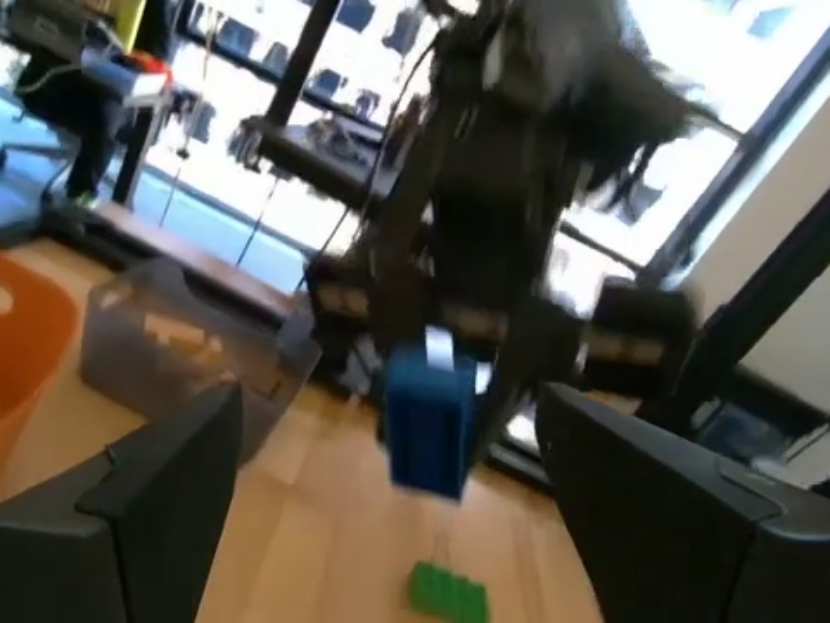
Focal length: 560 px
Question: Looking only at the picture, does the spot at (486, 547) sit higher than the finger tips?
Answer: No.

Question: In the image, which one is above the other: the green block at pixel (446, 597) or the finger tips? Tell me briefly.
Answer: In the image, the finger tips are above the green block at pixel (446, 597).

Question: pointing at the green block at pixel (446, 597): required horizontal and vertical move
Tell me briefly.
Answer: Shift 81 millimetres to the right and 319 millimetres down.

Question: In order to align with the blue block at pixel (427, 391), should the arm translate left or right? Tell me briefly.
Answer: That's right.

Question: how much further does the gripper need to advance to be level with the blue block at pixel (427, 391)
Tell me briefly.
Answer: Roughly 99 millimetres.

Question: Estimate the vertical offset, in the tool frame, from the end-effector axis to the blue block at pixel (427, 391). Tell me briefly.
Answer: It's 47 millimetres down.

